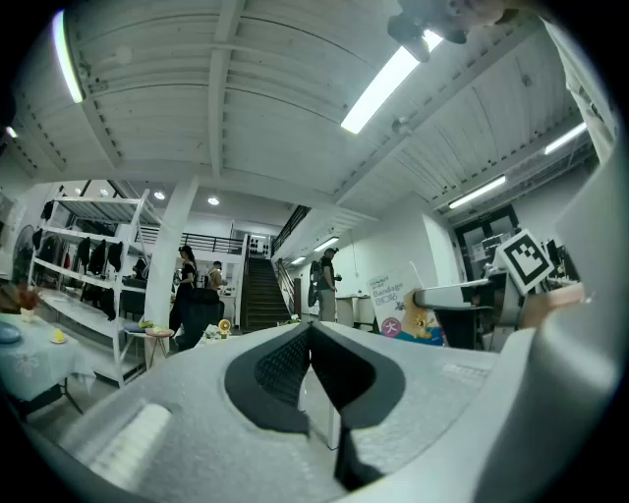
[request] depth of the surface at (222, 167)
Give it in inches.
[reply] 74.8
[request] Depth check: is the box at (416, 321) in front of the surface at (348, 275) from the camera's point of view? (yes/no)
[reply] yes
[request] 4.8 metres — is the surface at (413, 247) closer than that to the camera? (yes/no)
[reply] yes
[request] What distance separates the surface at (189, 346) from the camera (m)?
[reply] 1.135
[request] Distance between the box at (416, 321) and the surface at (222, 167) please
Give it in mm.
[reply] 2662
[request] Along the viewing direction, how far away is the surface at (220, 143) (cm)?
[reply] 148.1
